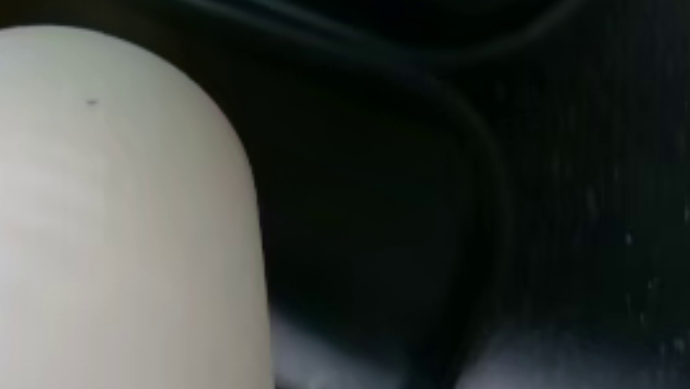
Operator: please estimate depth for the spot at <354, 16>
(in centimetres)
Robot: 15.4 cm.
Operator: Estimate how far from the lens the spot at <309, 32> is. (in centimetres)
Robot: 15.7 cm.
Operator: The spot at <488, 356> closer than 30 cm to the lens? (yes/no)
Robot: Yes.
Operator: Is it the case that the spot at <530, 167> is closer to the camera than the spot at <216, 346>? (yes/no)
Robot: No.
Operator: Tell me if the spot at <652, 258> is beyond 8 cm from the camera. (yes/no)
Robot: Yes.
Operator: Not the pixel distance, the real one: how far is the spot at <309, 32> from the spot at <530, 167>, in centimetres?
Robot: 4.6 cm.
